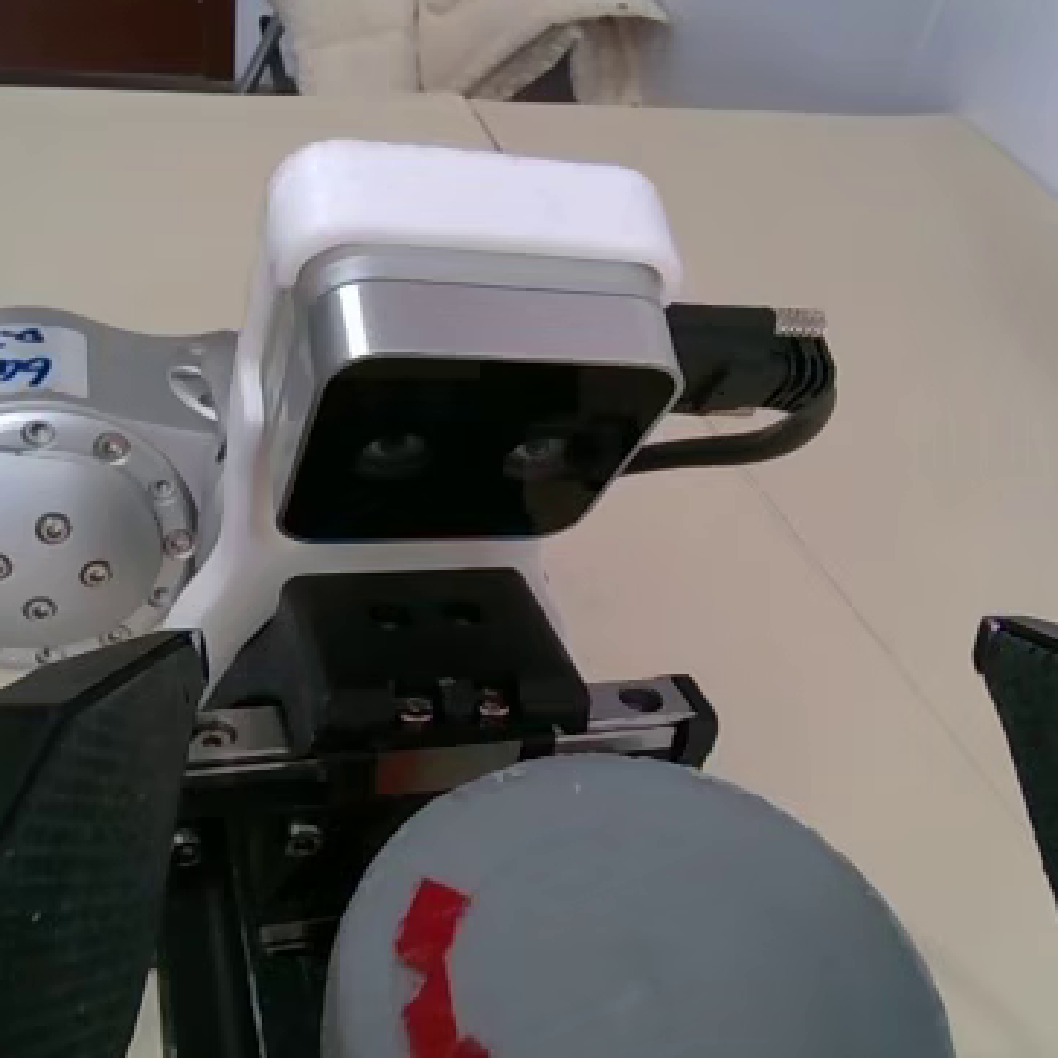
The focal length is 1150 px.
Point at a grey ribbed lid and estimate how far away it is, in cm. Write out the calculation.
Position in the image: (640, 1030)
Opposite edges: (324, 1007), (943, 1007)
Size in the image = 943 - 324 = 619 px
Actual size ≈ 4.4 cm
Distance = focal length · actual size / size in the image = 1150 · 4.4 / 619 = 8.2 cm
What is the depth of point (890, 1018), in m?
0.080
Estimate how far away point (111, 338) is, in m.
0.195
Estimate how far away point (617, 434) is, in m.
0.130
